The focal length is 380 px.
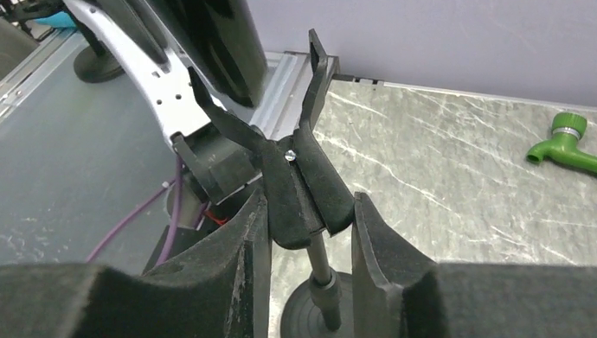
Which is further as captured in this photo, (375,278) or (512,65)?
(512,65)

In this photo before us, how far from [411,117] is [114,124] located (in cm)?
45.9

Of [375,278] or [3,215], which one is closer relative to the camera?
[375,278]

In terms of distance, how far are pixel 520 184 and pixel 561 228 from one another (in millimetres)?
68

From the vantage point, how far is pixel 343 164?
50.6 cm

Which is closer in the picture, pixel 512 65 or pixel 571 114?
pixel 571 114

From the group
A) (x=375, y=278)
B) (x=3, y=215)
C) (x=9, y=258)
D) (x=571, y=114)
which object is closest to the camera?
(x=375, y=278)

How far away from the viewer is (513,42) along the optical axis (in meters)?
0.495

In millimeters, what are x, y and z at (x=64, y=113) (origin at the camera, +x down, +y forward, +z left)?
(-92, 644, 383)

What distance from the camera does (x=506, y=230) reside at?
1.373 ft

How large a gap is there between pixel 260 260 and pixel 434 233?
372 mm

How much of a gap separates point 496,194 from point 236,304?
448 millimetres

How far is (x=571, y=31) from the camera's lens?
17.96 inches

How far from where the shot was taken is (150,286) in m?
0.045

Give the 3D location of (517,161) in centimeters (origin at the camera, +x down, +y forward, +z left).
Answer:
(-1.0, 46.6, -28.7)

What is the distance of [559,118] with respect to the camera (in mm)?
460

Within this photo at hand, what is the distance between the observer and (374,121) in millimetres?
541

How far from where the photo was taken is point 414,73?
0.589m

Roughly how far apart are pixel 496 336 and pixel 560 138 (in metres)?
0.527

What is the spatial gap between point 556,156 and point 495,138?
0.254 feet

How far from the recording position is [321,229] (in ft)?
0.432

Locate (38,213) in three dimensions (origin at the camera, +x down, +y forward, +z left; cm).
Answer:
(5.8, 53.3, 34.7)

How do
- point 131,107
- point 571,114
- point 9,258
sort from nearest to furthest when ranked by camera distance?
point 571,114
point 9,258
point 131,107
